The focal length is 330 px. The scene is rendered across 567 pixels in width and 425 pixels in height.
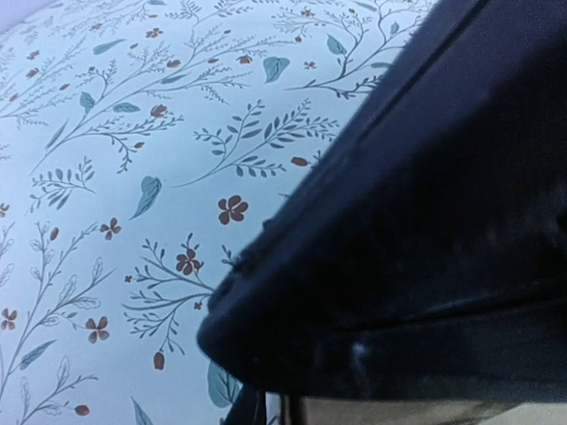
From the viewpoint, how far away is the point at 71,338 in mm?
133

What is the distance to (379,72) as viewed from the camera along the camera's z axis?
0.760 ft

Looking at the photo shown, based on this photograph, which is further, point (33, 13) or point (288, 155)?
point (33, 13)

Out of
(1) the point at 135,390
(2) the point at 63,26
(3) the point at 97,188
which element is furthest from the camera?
(2) the point at 63,26

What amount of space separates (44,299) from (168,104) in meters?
0.145

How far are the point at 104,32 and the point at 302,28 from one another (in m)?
0.192

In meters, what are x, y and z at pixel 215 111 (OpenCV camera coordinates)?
(-0.044, -0.066, 0.204)

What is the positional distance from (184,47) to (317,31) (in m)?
0.114

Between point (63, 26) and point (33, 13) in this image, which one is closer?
point (63, 26)

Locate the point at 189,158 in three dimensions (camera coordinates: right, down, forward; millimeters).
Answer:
(-55, -32, 185)

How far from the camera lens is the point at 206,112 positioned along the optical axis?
0.203 metres

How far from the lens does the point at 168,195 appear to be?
17.3 cm

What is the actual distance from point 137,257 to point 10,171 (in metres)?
0.134

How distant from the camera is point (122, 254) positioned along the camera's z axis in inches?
6.14

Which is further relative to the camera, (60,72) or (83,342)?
(60,72)

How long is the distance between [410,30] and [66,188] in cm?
31.8

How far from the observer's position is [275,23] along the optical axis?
0.259m

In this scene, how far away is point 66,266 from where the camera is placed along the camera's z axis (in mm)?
150

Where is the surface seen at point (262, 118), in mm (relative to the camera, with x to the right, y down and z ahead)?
(-13, -60, 202)

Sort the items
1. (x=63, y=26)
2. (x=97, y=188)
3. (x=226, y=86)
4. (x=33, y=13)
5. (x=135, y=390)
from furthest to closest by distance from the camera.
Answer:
(x=33, y=13) → (x=63, y=26) → (x=226, y=86) → (x=97, y=188) → (x=135, y=390)

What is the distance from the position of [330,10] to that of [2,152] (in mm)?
315

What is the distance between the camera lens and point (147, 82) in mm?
217

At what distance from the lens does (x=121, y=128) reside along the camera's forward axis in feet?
0.643
